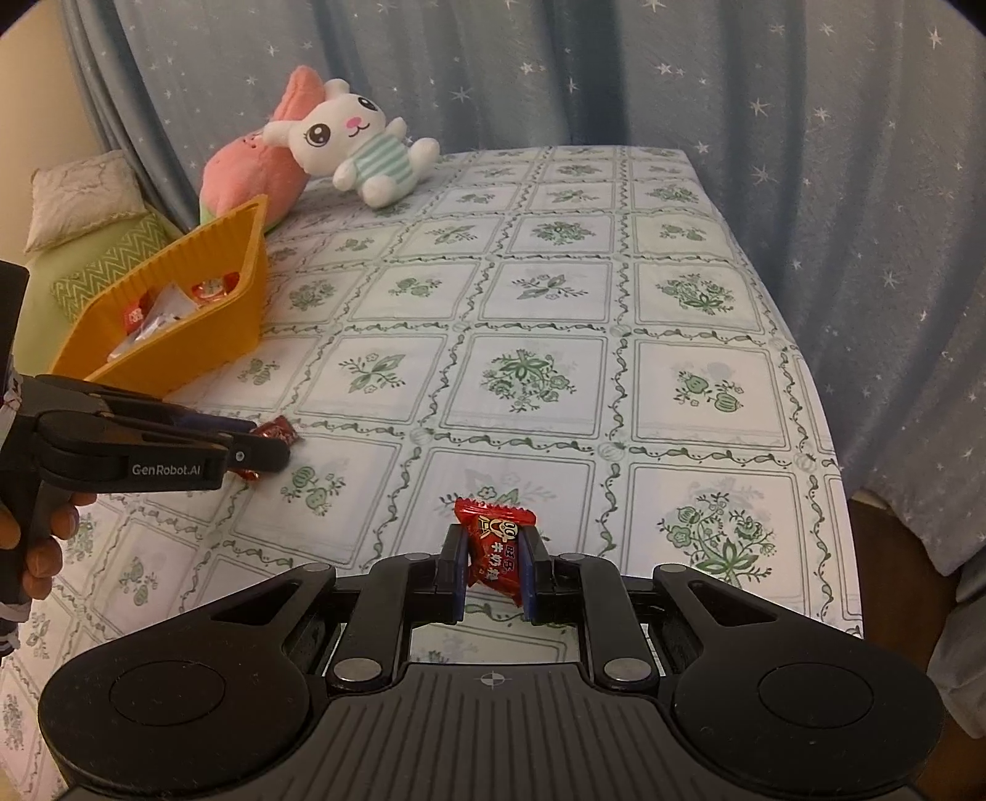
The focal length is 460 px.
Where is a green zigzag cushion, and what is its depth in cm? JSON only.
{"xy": [121, 251], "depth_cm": 94.3}
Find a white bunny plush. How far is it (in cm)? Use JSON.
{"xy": [347, 140], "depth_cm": 41.5}
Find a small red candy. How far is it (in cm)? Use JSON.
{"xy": [494, 527], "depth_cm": 13.7}
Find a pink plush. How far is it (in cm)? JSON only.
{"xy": [248, 168], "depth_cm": 40.8}
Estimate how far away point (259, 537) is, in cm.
21.7
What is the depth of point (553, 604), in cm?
9.2
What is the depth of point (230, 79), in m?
0.69
